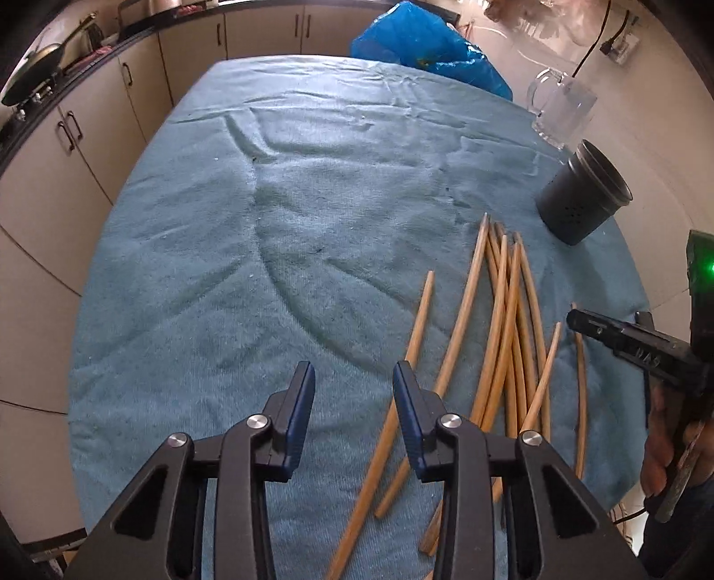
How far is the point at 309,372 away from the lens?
4.22 inches

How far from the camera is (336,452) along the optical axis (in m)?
0.131

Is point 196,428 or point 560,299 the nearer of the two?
point 196,428

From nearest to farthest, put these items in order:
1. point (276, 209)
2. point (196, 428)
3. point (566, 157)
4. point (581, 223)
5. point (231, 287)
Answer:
point (196, 428)
point (231, 287)
point (276, 209)
point (581, 223)
point (566, 157)

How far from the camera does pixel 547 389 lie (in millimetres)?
157

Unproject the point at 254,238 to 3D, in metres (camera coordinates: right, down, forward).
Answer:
(-0.067, -0.041, 0.173)

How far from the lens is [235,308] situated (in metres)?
0.152

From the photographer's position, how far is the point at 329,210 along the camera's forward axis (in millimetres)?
192

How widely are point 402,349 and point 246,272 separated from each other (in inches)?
4.21

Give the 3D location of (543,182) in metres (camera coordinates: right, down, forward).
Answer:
(0.254, -0.156, 0.279)

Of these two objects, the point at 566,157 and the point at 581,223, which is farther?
the point at 566,157

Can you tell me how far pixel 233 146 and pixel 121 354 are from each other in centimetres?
19.8

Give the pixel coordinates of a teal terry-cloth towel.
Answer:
[313, 201]

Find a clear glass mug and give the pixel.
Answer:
[562,107]

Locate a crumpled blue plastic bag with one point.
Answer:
[429,45]

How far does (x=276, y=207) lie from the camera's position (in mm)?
186

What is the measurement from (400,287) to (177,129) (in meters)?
0.288

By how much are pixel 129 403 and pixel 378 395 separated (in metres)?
0.153

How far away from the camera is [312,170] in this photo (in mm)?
206

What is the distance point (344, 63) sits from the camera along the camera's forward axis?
326mm
